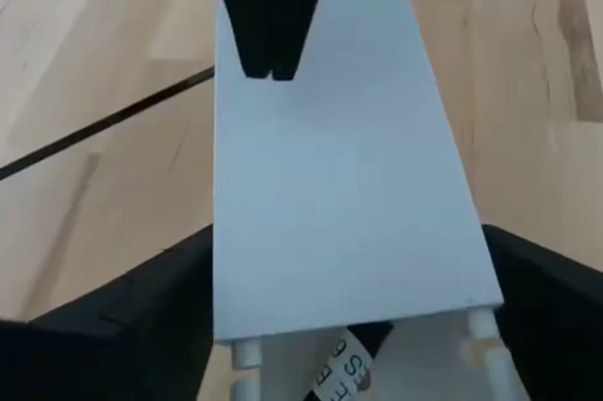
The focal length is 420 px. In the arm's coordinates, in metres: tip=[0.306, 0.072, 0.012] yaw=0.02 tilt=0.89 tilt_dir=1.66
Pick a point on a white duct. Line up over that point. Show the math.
White duct: pixel (343, 181)
Spot straight below the gripper: (358, 246)
Error right in the image ≈ -0.002 m
Error up in the image ≈ 0.007 m
Image right, in the arm's axes = (cos(yaw), sin(yaw)) = (cos(0.02), sin(0.02)) = (1.000, 0.020)
Image up, in the arm's axes = (-sin(yaw), cos(yaw)) = (-0.020, 1.000)
Move = error right × image right + error up × image up = -0.002 × (1.000, 0.020) + 0.007 × (-0.020, 1.000) = (-0.002, 0.007) m
Goal = tip + move = (0.306, 0.072) + (-0.002, 0.007) = (0.304, 0.079) m
Distance to move = √((-0.002)² + 0.007²) = 0.007 m
Lined up to begin with (within 0.02 m)? 0.007 < 0.02, so yes
